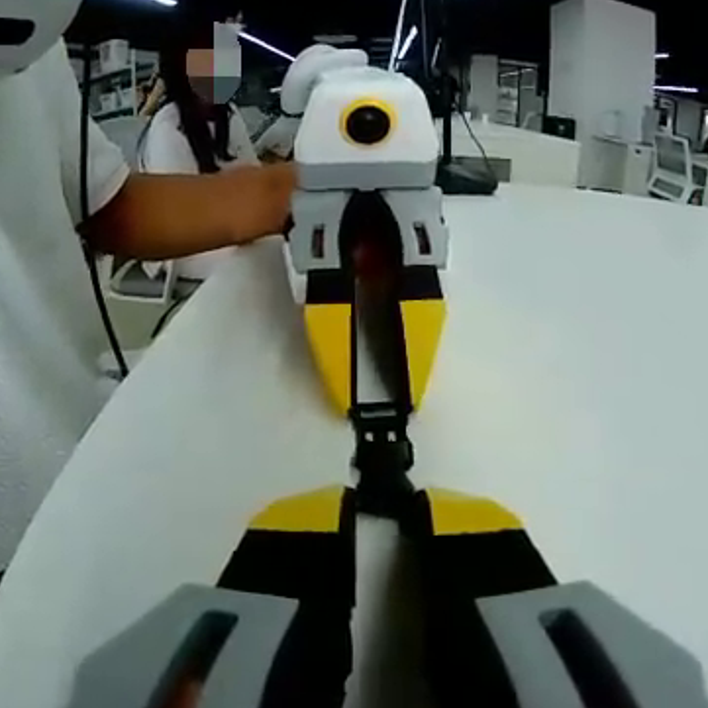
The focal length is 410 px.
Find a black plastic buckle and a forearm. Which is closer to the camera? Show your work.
Black plastic buckle: pixel (383, 457), depth ~ 14.1 cm
Forearm: pixel (165, 216), depth ~ 33.4 cm
Compare the depths: 14.1 < 33.4
Answer: black plastic buckle
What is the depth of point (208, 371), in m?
0.194
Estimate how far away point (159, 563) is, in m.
0.099
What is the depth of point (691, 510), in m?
0.111
